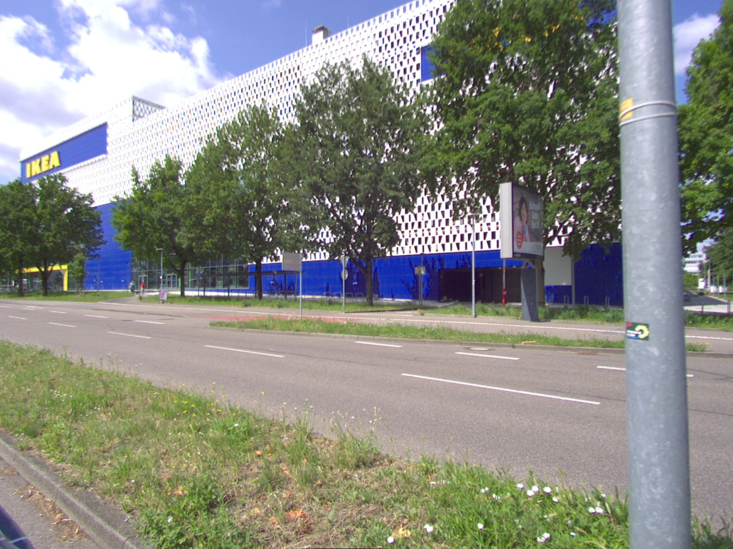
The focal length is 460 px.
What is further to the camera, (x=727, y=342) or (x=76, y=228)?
(x=76, y=228)

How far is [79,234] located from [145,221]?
70.5 ft

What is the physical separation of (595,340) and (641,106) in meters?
11.7

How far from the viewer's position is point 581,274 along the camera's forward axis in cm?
3653

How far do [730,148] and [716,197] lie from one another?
79.0 inches

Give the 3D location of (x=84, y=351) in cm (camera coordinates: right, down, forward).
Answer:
(-643, 171, 1011)

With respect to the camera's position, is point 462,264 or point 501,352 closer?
point 501,352

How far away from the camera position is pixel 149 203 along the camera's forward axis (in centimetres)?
4469

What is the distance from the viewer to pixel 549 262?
3119 centimetres

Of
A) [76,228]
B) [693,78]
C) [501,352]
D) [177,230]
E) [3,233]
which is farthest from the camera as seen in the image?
[76,228]

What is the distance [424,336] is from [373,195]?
1744 centimetres

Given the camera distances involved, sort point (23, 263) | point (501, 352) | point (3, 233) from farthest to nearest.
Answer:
point (23, 263) > point (3, 233) > point (501, 352)

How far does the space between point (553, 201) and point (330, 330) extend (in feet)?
42.6

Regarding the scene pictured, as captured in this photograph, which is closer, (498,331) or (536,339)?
(536,339)

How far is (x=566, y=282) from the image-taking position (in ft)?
101

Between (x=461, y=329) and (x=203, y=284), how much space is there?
1638 inches

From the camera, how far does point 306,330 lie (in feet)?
51.3

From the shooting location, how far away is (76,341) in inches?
478

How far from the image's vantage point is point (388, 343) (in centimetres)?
1280

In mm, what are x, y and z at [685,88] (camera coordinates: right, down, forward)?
(1123, -639, 1671)

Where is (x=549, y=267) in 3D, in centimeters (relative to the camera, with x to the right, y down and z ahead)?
(1220, -46, 3121)

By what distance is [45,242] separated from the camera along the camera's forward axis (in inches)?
2046

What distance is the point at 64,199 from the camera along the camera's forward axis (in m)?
53.6
